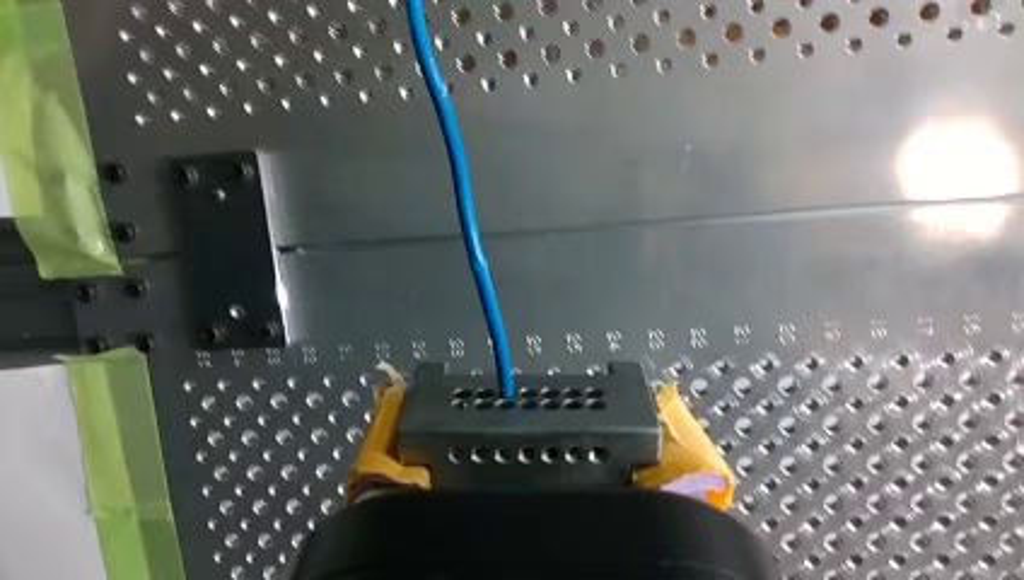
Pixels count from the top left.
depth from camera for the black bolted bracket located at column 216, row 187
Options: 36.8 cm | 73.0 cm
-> 36.8 cm
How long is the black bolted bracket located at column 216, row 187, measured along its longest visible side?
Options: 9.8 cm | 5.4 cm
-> 9.8 cm
